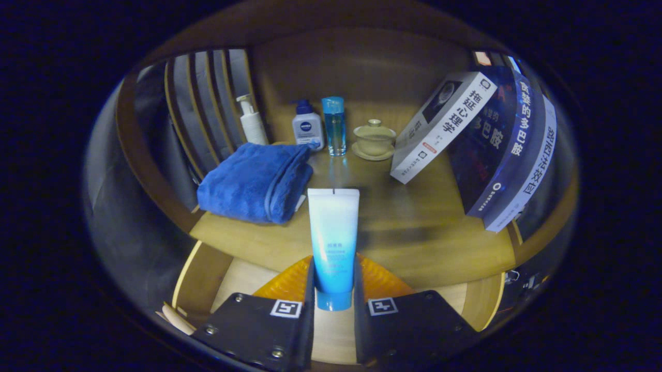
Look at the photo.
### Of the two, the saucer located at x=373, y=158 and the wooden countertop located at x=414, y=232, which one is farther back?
The saucer

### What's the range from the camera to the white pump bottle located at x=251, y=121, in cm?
29.0 cm

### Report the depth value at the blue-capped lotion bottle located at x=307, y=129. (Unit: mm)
315 mm

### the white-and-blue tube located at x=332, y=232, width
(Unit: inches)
1.3 in

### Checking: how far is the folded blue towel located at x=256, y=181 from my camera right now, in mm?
200 mm

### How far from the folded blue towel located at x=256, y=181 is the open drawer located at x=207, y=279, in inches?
9.8 in

